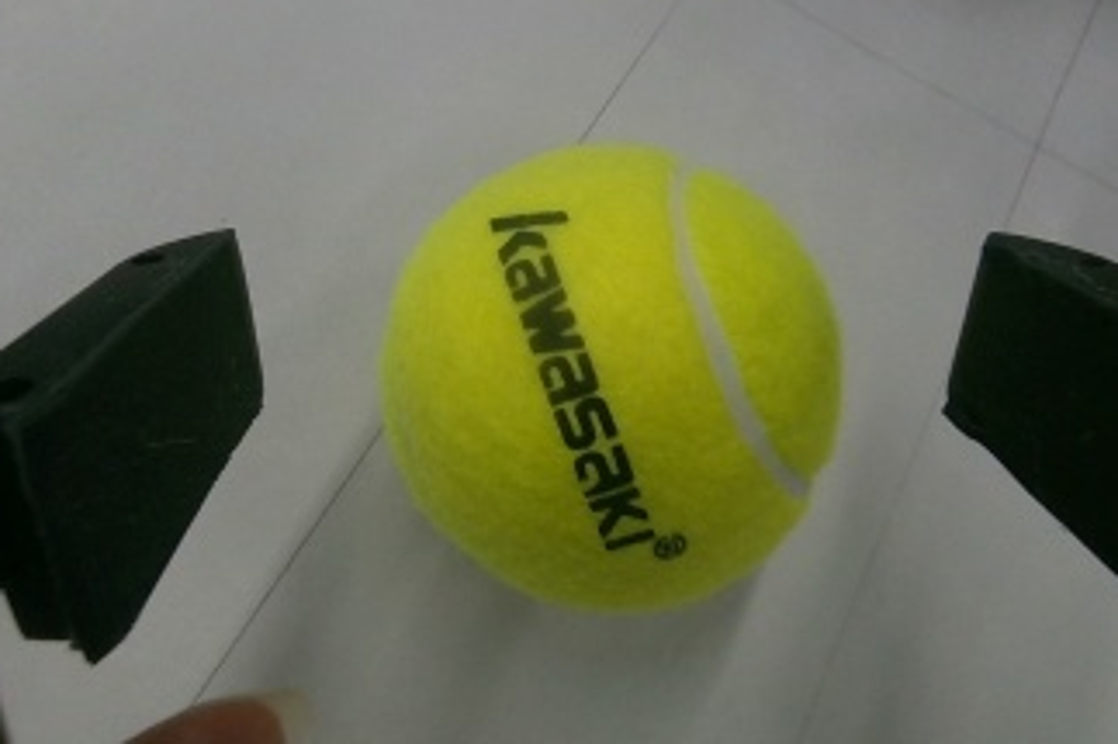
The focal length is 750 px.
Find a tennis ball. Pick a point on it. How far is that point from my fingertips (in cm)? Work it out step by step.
Where the fingertips would meet: at (590, 296), depth ≈ 10.8 cm
Tennis ball: at (610, 378), depth ≈ 8.1 cm
Ahead = object depth - fingertip depth = 8.1 - 10.8 = -2.7 cm
Right of the fingertips ≈ 0.1 cm
Down from the fingertips ≈ 1.0 cm
Total distance = √(ahead² + right² + down²) = √((-2.7)² + 0.1² + 1.0²) = 2.9 cm
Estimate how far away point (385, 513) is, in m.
0.134
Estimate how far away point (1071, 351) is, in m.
0.075
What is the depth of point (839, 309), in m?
0.160
